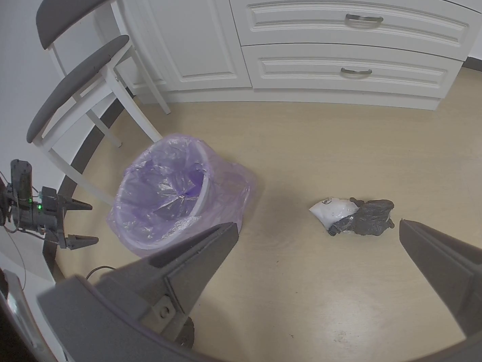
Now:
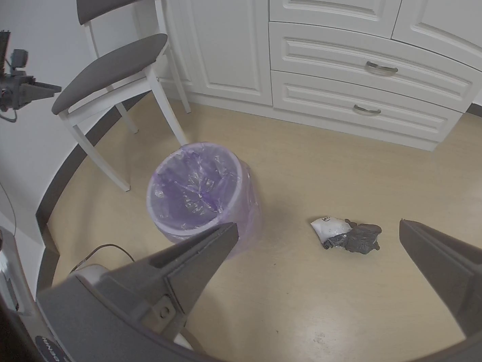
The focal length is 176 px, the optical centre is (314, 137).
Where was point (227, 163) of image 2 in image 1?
[193, 155]
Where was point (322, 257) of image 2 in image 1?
[329, 245]
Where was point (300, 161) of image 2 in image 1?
[291, 140]
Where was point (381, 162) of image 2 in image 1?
[381, 128]
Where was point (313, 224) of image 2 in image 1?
[312, 210]
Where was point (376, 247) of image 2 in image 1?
[390, 225]
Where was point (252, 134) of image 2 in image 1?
[235, 122]
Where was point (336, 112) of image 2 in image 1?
[322, 80]
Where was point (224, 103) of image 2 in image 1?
[202, 96]
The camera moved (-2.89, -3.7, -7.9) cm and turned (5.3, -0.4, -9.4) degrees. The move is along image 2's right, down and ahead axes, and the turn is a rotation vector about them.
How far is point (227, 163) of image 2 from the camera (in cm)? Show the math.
Same point in image 1: (193, 155)
Lens distortion: too large to triangulate
Depth by eye ≈ 36.9 cm
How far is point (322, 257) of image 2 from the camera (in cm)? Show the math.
Same point in image 1: (329, 245)
Lens distortion: too large to triangulate
Depth by eye ≈ 45.3 cm
